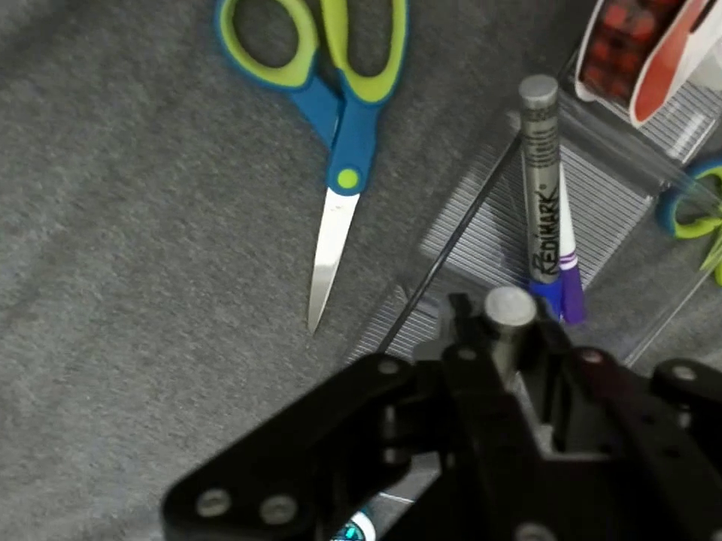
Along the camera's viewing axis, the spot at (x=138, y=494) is 36 cm out.
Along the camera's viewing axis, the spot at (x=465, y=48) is 26 cm out.
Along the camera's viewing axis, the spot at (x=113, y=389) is 32 cm out.
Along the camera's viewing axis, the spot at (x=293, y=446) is 10 cm out.
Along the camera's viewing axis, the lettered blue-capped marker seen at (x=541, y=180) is 23 cm out.
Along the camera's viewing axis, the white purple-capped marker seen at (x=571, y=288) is 30 cm out.
